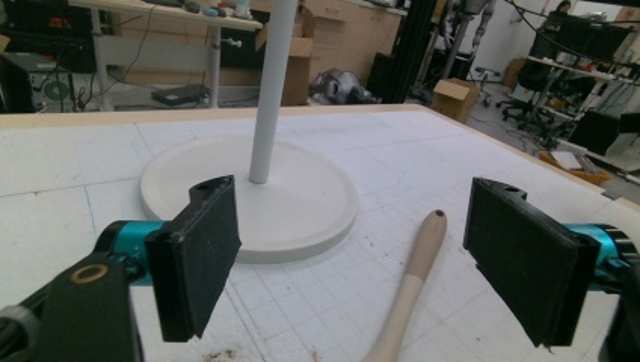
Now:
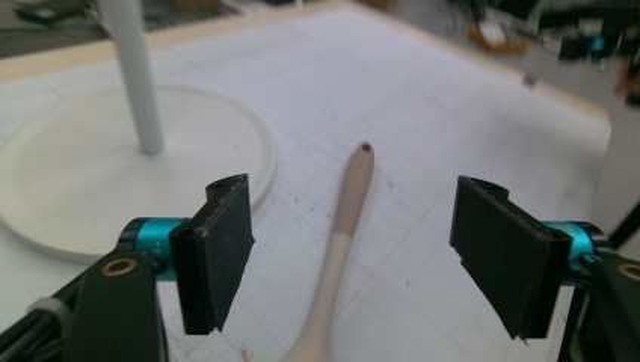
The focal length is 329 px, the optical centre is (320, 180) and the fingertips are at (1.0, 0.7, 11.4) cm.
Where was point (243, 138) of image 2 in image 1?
[330, 187]
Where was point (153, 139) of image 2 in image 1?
[261, 172]
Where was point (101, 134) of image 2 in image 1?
[221, 164]
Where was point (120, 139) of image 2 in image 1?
[235, 168]
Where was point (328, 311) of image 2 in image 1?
[398, 337]
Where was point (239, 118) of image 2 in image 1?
[328, 172]
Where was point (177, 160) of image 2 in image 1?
[275, 192]
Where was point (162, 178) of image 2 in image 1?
[262, 203]
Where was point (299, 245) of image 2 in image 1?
[372, 279]
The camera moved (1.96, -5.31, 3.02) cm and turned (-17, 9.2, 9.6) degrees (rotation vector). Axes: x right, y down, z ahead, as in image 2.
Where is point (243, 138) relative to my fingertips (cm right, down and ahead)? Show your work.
In image 1: (330, 187)
Lens distortion: small
Corrected for the turn = (330, 187) rotated by (17, -9.2, -9.6) degrees = (269, 90)
Parallax in y = 90 - 138 = -48 px
Pixels from centre = 90 - 180 = -90 px
Depth = (focal length × move down - pixels from centre × move ahead) / parallax = (329 × (-5.31) - (-90) × 3.02) / (-48) = (-1746.99 - (-271.8)) / (-48) = -1475.19 / (-48) = 30.7 cm
Right of the camera = (x - centre x) × depth / focal length = (243 - 320) × 30.7 / 329 = -7.2 cm
Down from the camera = (y - centre y) × depth / focal length = (138 - 180) × 30.7 / 329 = -3.9 cm
Offset = (right, down, depth) - fingertips = (-7.2, -3.9, 30.7) - (1.0, 0.7, 11.4) = (-8.2, -4.6, 19.3) cm
Is that point where the fingertips would close? no
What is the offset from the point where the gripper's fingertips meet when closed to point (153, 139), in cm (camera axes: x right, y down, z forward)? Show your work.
In image 1: (261, 172)
Lens distortion: small
Corrected for the turn = (261, 172) rotated by (17, -9.2, -9.6) degrees = (190, 84)
Parallax in y = 84 - 139 = -55 px
Pixels from centre = 84 - 180 = -96 px
Depth = (focal length × move down - pixels from centre × move ahead) / parallax = (329 × (-5.31) - (-96) × 3.02) / (-55) = (-1746.99 - (-289.92)) / (-55) = -1457.07 / (-55) = 26.5 cm
Right of the camera ≈ -13.6 cm
Down from the camera ≈ -3.4 cm
Offset = (right, down, depth) - fingertips = (-13.6, -3.4, 26.5) - (1.0, 0.7, 11.4) = (-14.6, -4.1, 15.1) cm
Is that point where the fingertips would close? no
